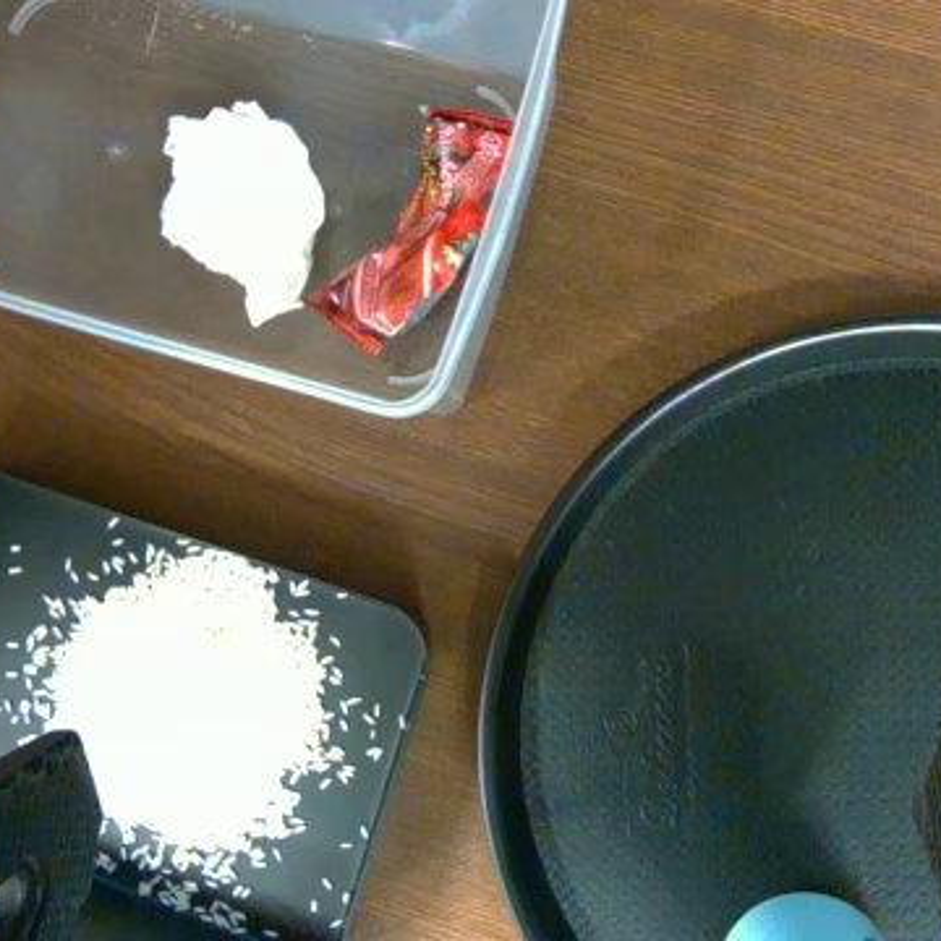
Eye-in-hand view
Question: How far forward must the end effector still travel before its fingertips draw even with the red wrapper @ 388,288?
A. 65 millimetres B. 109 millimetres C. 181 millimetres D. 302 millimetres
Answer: D. 302 millimetres

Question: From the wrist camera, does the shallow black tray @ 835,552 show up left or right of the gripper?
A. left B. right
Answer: B. right

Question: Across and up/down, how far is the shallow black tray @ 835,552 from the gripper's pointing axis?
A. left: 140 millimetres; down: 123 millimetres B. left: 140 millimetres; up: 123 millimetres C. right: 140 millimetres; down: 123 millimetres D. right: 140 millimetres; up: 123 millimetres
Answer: C. right: 140 millimetres; down: 123 millimetres

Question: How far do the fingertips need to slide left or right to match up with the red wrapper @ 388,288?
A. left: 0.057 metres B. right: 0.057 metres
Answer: A. left: 0.057 metres

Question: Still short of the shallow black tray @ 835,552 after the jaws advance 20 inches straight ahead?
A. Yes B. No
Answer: B. No

